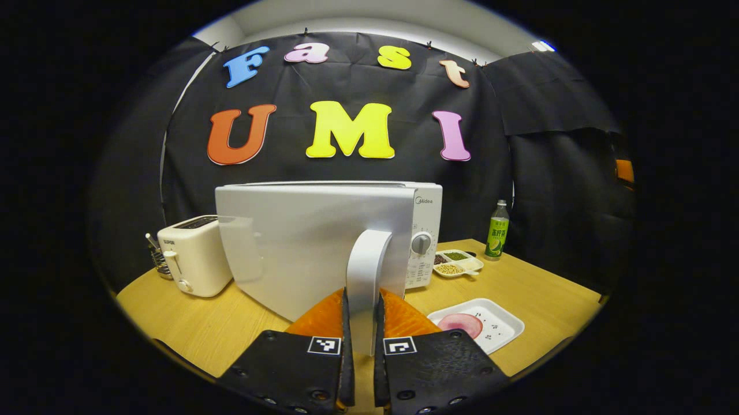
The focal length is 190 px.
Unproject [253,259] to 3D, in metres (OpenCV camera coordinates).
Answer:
(-0.152, 0.075, 0.203)

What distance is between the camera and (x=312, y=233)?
156 millimetres

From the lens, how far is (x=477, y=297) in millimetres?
295

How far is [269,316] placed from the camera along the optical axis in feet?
0.79

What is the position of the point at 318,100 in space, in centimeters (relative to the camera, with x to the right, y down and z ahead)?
(-20.3, -51.2, 61.4)

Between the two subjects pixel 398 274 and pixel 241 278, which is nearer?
pixel 398 274

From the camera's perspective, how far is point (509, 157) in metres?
0.80

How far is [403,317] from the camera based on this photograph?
0.10 meters

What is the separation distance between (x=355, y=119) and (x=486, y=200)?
761 mm

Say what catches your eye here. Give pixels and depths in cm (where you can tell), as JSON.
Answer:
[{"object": "white tray", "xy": [491, 328], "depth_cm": 18.9}, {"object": "wooden table", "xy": [537, 294]}, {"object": "white microwave", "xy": [426, 219], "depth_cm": 31.2}, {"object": "green bottle", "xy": [496, 237], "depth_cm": 44.6}, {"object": "cream toaster", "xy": [193, 262]}]

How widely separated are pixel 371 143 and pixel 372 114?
0.15 meters

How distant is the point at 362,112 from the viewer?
0.66m

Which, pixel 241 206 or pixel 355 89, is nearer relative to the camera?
pixel 241 206

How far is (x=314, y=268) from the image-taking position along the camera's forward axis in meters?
0.16

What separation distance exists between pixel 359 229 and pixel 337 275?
5.4 centimetres

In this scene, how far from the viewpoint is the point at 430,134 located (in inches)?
27.83

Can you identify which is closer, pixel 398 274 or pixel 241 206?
pixel 398 274

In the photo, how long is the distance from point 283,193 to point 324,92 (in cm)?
71.3
